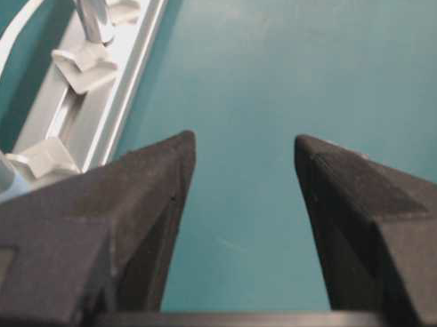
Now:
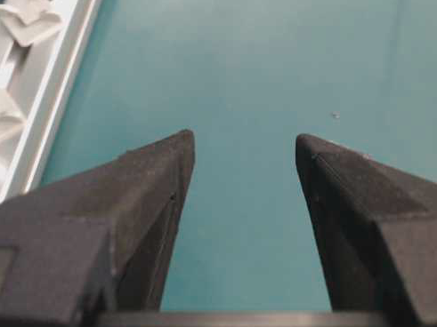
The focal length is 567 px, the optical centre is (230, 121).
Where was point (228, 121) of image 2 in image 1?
[279, 175]
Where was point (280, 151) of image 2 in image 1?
hidden
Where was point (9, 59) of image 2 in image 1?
[62, 107]
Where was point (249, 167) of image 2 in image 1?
[301, 225]
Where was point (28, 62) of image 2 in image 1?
[82, 111]
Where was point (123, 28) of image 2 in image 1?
[173, 73]
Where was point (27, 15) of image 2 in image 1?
[83, 62]
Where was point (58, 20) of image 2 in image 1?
[114, 68]
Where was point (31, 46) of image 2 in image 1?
[86, 94]
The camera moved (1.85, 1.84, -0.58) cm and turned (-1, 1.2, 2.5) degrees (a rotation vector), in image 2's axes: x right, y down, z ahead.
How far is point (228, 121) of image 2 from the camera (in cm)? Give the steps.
Match in image 1: (279, 175)
Lens distortion: small
With the camera's turn undone = (279, 175) rotated by (1, -1.2, -2.5) degrees = (269, 163)
Parallax in y = 163 - 121 = 42 px
Pixels from centre = 163 - 121 = 42 px
Depth = (focal length * move down - pixels from centre * move ahead) / parallax = (567 * 1.84 - 42 * (-0.58)) / 42 = (1043.28 - (-24.36)) / 42 = 1067.64 / 42 = 25.4 cm
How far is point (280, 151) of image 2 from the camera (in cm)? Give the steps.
Match in image 1: hidden, so can't triangulate
Estimated depth ≈ 25.0 cm
